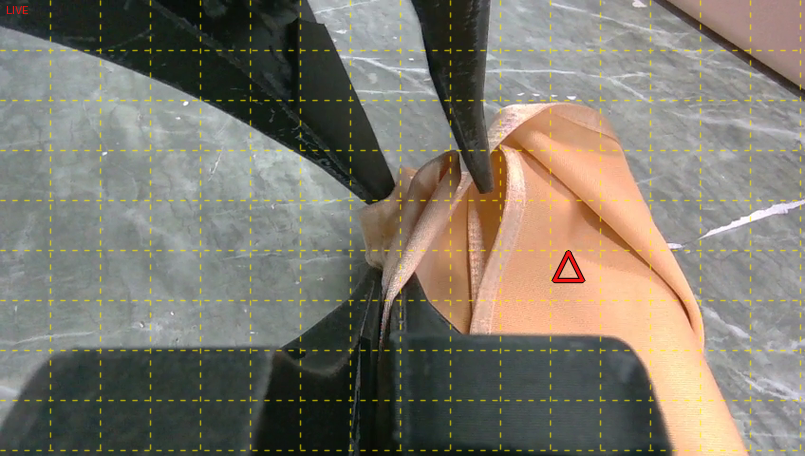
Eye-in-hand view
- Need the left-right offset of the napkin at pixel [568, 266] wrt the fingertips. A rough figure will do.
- Right: 7 cm
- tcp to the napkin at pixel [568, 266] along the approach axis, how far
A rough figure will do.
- 1 cm
